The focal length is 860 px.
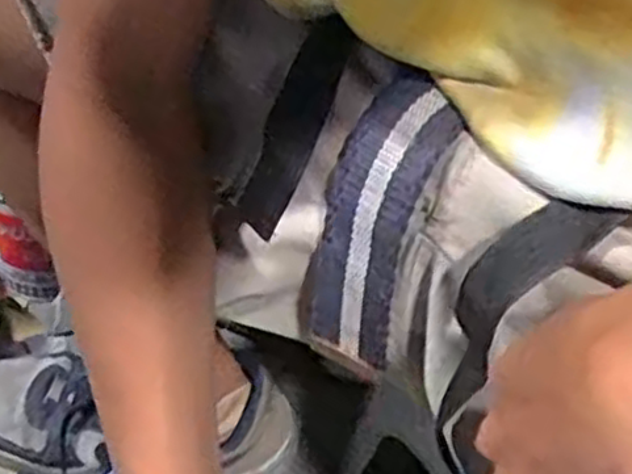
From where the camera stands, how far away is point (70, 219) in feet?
1.173

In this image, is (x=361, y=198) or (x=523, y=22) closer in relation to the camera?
(x=523, y=22)

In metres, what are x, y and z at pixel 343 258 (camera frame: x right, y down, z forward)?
(0.011, 0.009, 0.376)

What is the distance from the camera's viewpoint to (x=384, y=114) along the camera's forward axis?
0.350 metres

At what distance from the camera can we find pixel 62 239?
361 mm

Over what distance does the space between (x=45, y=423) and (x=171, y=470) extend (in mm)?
302

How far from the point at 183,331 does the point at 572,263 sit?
165 mm

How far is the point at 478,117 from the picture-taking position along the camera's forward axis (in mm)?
331

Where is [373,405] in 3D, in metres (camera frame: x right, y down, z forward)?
(0.039, 0.118, 0.620)

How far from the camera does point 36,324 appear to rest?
29.64 inches

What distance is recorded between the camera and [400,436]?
0.585 metres

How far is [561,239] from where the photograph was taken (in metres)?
0.306

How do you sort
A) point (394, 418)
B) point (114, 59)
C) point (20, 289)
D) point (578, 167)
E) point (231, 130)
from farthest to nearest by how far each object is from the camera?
point (20, 289) → point (394, 418) → point (231, 130) → point (114, 59) → point (578, 167)

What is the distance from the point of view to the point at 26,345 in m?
0.737

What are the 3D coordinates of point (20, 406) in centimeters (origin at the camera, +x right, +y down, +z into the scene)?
(-22.7, 13.1, 64.2)

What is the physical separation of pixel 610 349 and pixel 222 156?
0.234 meters

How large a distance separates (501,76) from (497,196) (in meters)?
0.046

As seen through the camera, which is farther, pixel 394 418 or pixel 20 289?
pixel 20 289

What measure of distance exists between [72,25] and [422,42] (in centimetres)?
14.4

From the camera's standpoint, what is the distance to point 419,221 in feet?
1.159

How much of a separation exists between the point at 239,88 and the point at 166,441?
16.7 centimetres

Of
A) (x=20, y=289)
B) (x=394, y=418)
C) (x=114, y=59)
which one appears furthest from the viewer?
(x=20, y=289)
